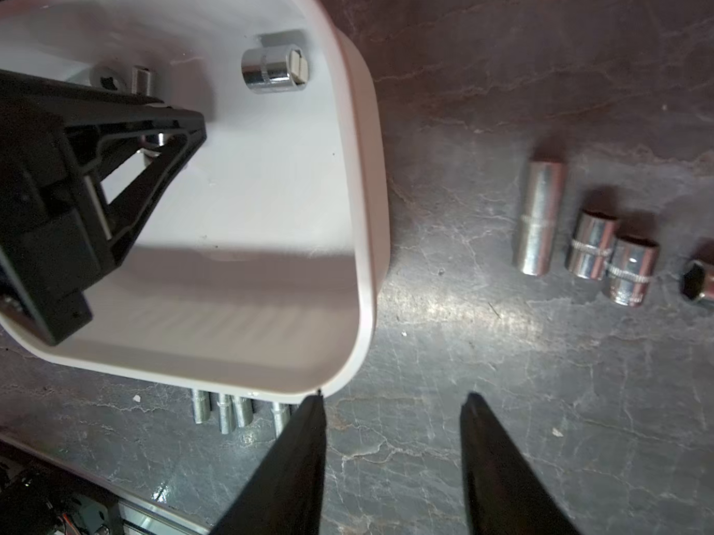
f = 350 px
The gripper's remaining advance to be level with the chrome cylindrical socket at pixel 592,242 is 6.6 cm.
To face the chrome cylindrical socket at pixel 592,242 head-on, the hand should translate 8.5 cm right and 1.4 cm up.
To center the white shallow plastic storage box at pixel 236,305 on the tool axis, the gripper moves 9.6 cm left and 5.4 cm down.
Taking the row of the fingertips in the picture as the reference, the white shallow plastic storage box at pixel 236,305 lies above it.
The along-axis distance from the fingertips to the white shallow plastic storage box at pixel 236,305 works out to 11.0 cm.
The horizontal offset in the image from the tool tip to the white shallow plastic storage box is 9.6 cm left.
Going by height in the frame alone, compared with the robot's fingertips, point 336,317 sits higher.
